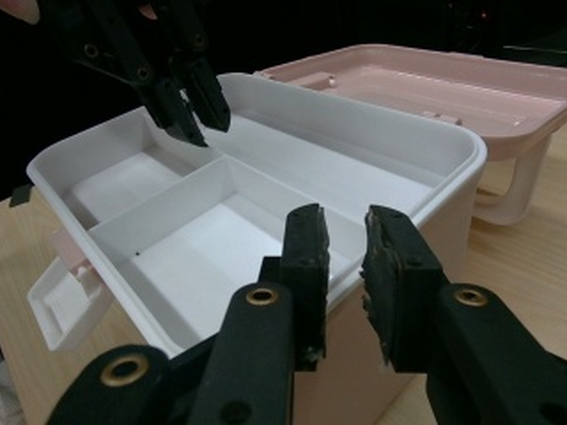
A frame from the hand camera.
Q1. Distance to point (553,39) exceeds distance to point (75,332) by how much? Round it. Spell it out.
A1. One hundred fifty-six centimetres.

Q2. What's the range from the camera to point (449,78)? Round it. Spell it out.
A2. Thirty-two centimetres.

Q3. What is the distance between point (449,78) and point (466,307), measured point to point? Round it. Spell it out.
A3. Thirty-one centimetres.

